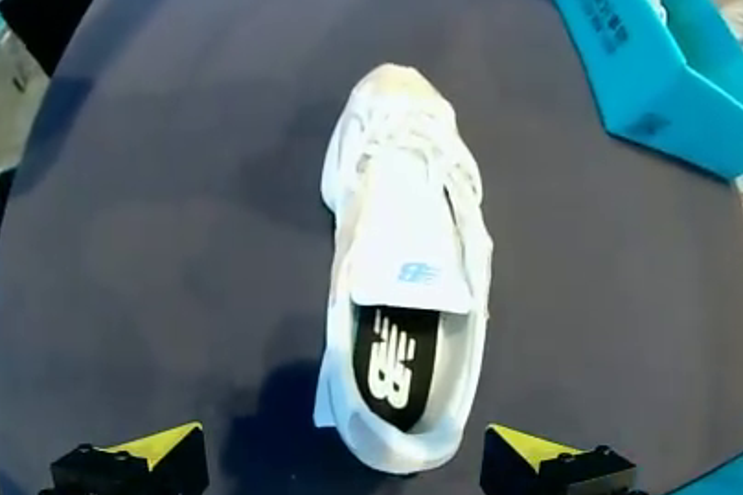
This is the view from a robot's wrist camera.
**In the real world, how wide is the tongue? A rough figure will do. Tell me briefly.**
5 centimetres

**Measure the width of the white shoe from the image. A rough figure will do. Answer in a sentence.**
That'd be about 8 centimetres.

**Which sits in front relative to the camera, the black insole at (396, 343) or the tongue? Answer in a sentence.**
The tongue is in front.

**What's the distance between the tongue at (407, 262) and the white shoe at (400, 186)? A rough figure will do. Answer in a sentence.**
It's about 5 centimetres.

